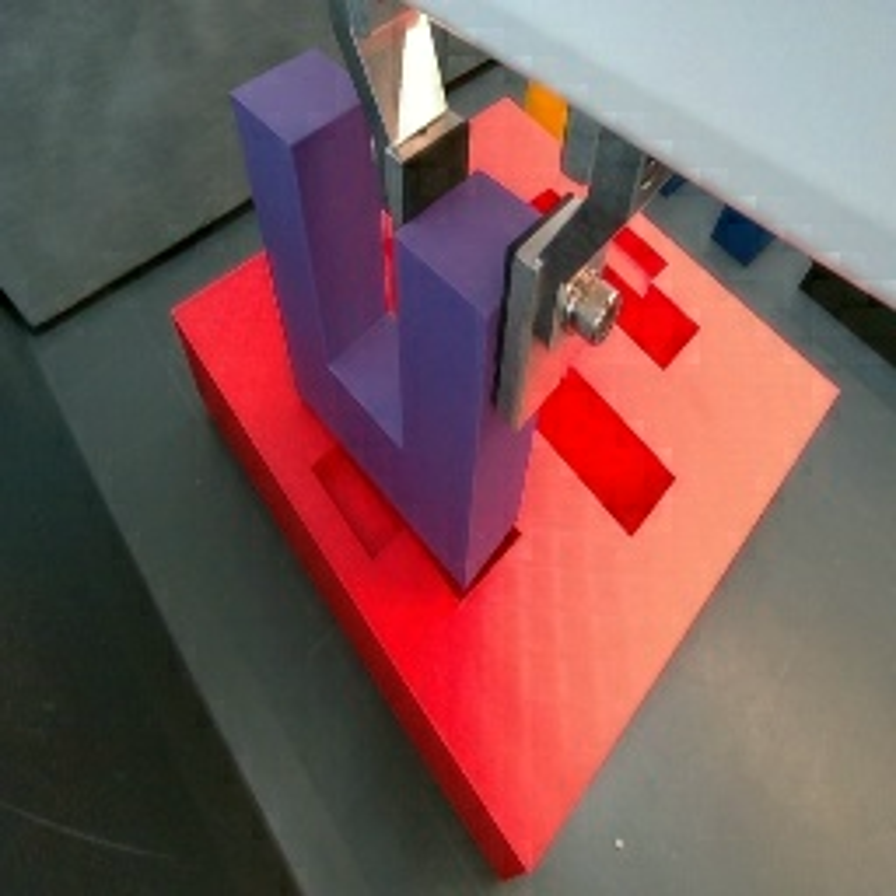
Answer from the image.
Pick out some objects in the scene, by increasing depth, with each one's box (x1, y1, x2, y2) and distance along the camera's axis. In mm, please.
red board with slots: [175, 105, 836, 875]; 244 mm
blue block: [710, 206, 774, 266]; 375 mm
yellow block: [525, 80, 567, 140]; 406 mm

